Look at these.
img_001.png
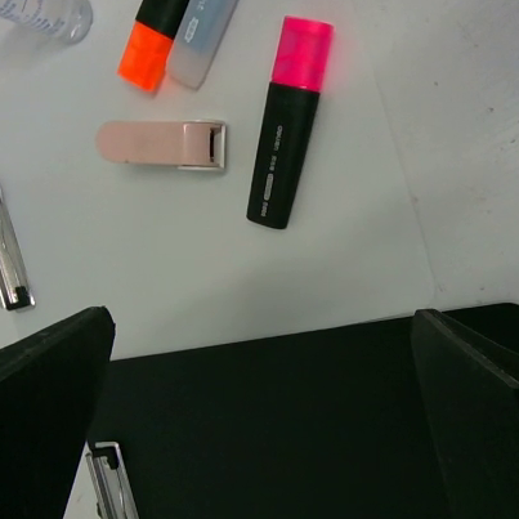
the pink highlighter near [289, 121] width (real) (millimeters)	26
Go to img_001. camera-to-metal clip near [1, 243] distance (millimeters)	370
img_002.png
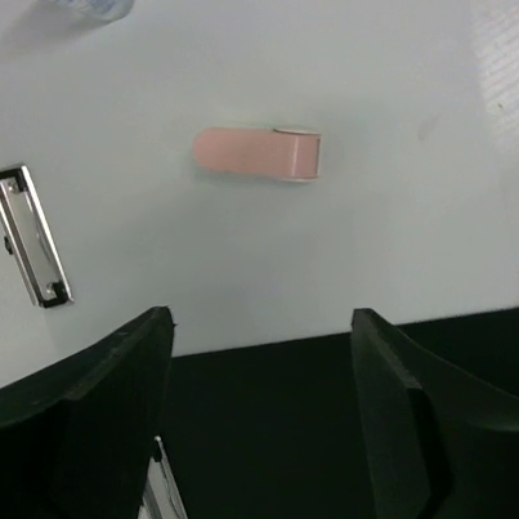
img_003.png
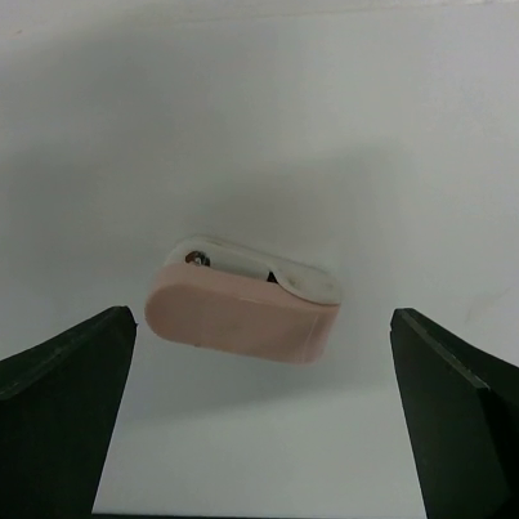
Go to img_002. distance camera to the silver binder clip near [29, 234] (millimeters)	336
